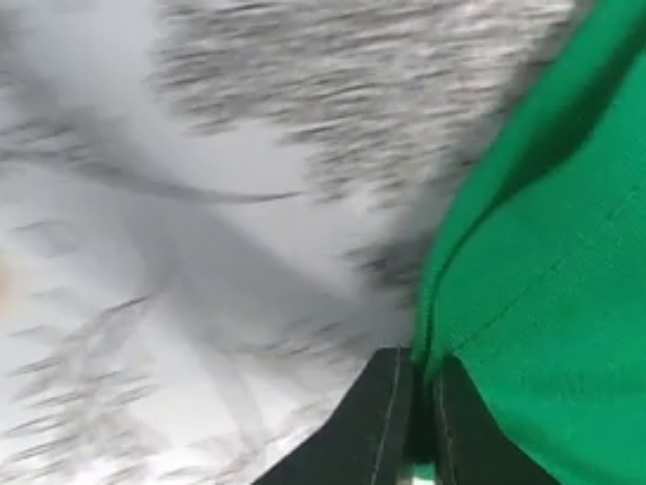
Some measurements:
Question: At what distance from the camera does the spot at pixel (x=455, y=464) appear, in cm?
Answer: Roughly 9.5 cm from the viewpoint.

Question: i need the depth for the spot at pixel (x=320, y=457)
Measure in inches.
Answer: 3.9 in or so.

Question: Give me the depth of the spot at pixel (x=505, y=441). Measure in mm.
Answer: Estimated at 101 mm.

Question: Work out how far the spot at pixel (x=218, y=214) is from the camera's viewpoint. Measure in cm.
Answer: Estimated at 13.7 cm.

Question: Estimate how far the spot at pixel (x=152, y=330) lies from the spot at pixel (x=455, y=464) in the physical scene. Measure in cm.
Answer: Roughly 6.8 cm in a straight line.

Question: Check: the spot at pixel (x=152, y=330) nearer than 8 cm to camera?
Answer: nope

